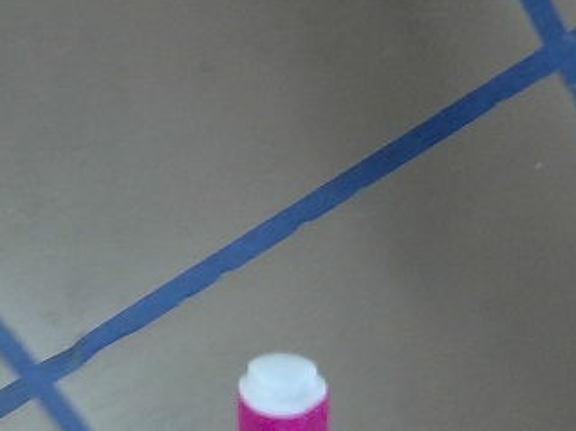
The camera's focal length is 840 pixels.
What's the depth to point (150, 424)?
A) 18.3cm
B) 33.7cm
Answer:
B)
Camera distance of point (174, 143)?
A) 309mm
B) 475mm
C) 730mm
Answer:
A)
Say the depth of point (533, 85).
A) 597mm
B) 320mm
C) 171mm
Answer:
B)
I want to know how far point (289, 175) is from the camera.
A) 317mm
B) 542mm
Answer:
A)
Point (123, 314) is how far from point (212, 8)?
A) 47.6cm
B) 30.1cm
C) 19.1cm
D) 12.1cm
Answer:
D)
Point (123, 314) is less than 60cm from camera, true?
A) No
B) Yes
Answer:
B)
